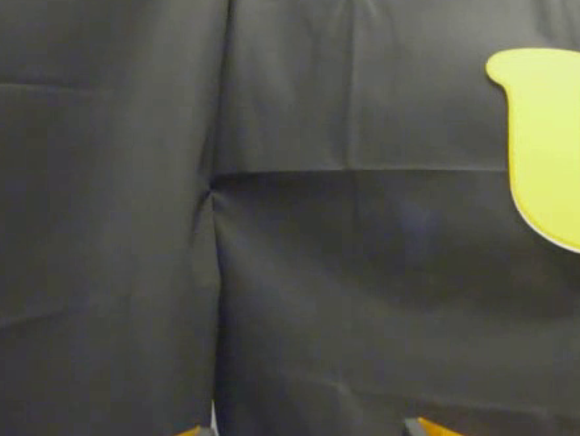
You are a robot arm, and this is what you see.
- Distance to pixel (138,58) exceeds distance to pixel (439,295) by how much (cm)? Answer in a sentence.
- From the viewpoint, pixel (138,58) is farther than pixel (439,295) by approximately 9.6 centimeters.
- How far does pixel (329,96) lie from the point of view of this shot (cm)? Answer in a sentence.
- Pixel (329,96) is at a depth of 71.9 centimeters.
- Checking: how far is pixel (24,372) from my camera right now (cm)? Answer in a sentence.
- Along the camera's viewing axis, pixel (24,372) is 53.5 centimeters out.
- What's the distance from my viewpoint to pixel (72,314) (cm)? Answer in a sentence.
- Pixel (72,314) sits 61.6 centimeters from the camera.
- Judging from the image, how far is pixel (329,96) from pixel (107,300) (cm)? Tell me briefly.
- Straight-line distance, pixel (329,96) to pixel (107,300): 56.3 centimeters.
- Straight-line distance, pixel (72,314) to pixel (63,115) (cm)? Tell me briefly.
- Straight-line distance, pixel (72,314) to pixel (63,115): 36.9 centimeters.
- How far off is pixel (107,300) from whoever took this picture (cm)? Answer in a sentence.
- The z-distance from the camera to pixel (107,300) is 66.8 centimeters.
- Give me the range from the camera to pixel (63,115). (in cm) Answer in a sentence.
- The camera is separated from pixel (63,115) by 59.1 centimeters.
